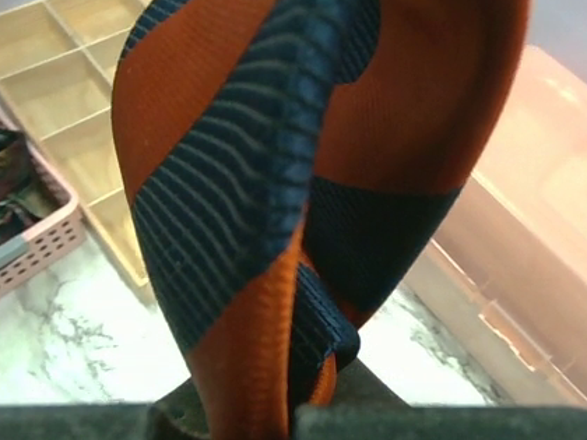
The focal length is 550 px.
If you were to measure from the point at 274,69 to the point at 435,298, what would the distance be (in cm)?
55.1

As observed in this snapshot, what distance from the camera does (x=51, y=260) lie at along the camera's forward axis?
596 mm

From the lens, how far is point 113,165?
26.60 inches

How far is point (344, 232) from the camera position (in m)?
0.130

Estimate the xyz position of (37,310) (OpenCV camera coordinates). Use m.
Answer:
(-0.265, 0.094, 0.574)

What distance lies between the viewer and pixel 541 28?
55.2 cm

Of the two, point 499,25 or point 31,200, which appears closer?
point 499,25

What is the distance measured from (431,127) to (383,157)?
13 mm

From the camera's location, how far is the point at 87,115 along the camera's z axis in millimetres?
712

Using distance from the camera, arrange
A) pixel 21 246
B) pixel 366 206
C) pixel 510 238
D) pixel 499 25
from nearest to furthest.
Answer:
pixel 499 25, pixel 366 206, pixel 510 238, pixel 21 246

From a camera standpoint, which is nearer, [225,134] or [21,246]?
[225,134]

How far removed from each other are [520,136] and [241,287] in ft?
1.543

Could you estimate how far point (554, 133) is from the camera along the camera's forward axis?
1.586 ft

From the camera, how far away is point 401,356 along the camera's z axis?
1.902 ft

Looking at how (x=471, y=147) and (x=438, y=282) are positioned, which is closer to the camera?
(x=471, y=147)

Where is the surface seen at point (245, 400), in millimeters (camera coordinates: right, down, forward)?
(-6, 23, 69)

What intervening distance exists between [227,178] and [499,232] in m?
0.425

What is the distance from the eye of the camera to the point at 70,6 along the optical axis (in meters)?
0.778

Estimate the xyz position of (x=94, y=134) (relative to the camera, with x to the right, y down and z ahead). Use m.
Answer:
(-0.240, -0.103, 0.675)

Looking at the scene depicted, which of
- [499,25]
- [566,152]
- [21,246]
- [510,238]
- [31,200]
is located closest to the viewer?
[499,25]

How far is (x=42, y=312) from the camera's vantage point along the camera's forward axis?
1.884ft

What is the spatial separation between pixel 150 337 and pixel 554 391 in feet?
1.288
